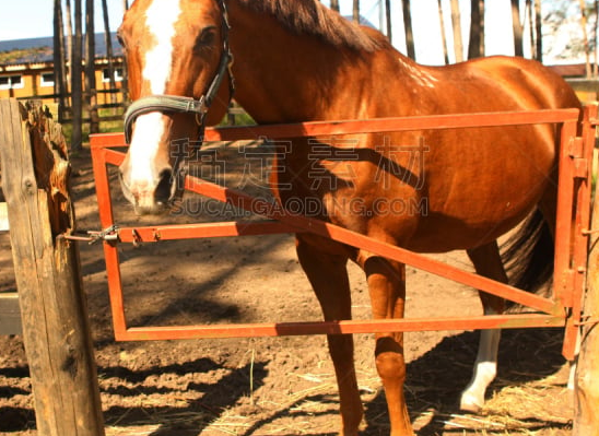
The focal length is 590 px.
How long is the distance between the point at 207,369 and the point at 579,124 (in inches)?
111

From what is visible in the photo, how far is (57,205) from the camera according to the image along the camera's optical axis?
8.40 feet

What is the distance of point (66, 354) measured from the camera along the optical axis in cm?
262

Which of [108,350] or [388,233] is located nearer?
[388,233]

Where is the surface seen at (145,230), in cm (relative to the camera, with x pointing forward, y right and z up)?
(251, -65, -5)

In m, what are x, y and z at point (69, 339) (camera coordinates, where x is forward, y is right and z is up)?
(2.63, -1.00, -0.53)

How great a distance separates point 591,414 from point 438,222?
3.50ft

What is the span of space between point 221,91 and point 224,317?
308 centimetres

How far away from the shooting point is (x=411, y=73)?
301 cm

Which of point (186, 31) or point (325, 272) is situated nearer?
point (186, 31)

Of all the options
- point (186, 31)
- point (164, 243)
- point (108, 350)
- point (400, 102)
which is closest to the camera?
point (186, 31)

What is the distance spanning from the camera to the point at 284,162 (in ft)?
8.88

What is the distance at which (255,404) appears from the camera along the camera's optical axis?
3.70 meters

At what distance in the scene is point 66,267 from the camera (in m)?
2.58

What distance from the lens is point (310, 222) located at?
2.49 m

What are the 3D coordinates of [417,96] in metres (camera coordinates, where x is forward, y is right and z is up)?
(2.93, 0.59, 0.61)

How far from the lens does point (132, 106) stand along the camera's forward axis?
6.32 ft

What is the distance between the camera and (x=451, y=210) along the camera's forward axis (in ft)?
9.98

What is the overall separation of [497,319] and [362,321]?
57cm

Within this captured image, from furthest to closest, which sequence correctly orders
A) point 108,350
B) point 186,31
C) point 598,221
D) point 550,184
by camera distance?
point 108,350 > point 550,184 > point 598,221 > point 186,31

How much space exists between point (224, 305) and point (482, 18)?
13445mm

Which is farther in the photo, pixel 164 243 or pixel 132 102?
pixel 164 243

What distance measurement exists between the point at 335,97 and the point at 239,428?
1.96 meters
